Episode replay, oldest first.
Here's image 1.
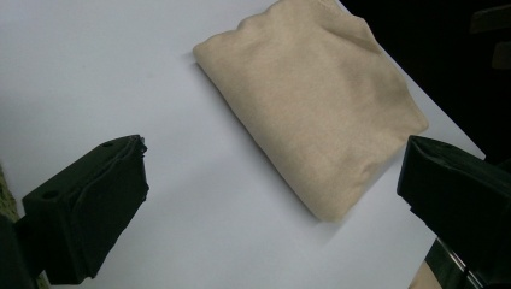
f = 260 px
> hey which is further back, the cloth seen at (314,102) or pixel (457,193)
The cloth seen at (314,102)
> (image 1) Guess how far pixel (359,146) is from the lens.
~279mm
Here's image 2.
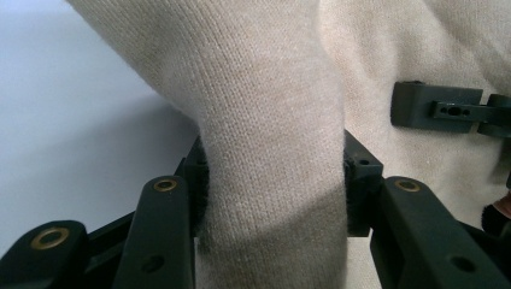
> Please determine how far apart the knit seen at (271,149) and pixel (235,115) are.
~13mm
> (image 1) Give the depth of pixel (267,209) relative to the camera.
~269mm
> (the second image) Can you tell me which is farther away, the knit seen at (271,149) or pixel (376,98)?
Pixel (376,98)
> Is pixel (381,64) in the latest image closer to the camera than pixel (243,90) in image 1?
Yes
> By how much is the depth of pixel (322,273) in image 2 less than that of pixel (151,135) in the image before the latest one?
183mm
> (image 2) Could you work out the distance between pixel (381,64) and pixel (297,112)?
~91mm
